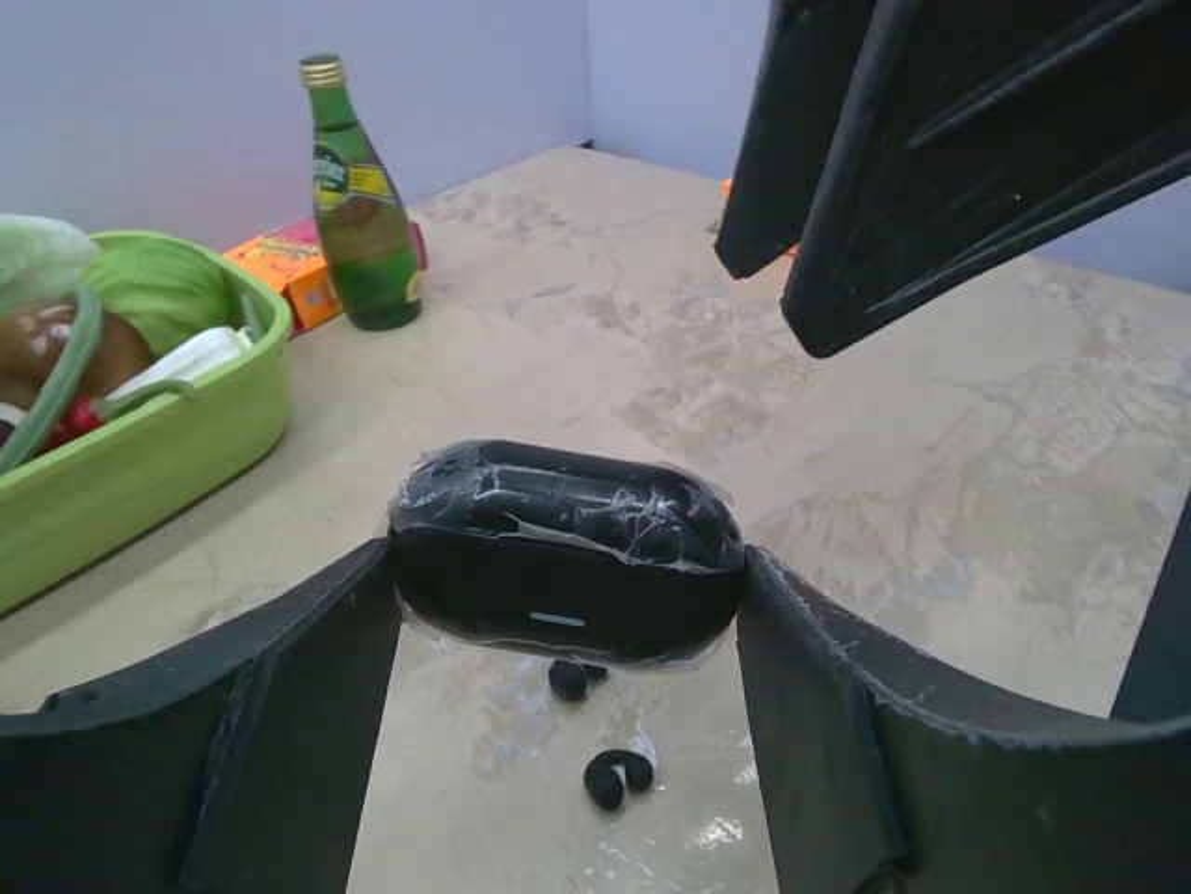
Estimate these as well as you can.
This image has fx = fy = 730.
The true width of the black case at [568, 568] is 3.7 centimeters.
At its longest, the black case at [568, 568] measures roughly 6.3 centimeters.
The black case at [568, 568] sits 12.5 centimeters from the camera.
